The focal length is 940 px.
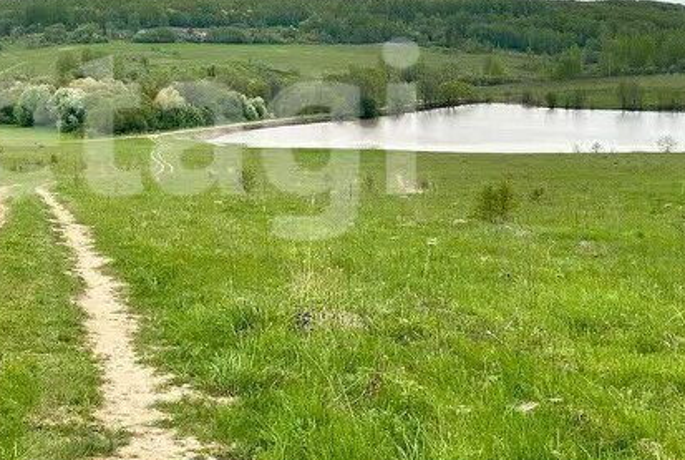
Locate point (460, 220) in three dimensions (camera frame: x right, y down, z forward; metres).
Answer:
(3.93, -0.35, 33.55)

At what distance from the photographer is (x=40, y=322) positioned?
48.9 ft

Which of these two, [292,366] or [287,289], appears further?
[287,289]

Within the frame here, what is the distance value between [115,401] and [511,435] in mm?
4631

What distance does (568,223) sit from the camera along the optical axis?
121 feet

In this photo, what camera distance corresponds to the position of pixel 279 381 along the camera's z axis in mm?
11358

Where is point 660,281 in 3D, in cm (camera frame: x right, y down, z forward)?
(604, 99, 1944)

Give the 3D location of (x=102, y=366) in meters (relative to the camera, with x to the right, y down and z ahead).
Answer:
(-3.30, 1.87, 12.55)

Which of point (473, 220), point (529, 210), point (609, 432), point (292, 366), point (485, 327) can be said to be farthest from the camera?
point (529, 210)

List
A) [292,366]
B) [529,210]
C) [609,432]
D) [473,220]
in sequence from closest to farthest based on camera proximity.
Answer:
1. [609,432]
2. [292,366]
3. [473,220]
4. [529,210]

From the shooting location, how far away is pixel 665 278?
20.0 m

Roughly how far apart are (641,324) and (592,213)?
31620mm

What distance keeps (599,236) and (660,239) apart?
1618 mm

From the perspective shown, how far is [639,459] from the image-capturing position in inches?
343

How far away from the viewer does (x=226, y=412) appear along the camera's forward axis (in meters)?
10.4

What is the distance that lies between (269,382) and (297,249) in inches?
402

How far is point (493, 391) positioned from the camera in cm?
1081

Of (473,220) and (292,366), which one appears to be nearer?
(292,366)

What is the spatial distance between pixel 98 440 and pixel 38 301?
784 cm

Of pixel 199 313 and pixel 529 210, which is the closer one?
pixel 199 313

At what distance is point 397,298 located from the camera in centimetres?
1637

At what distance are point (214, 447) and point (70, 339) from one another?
527 centimetres

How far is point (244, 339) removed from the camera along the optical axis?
1319cm
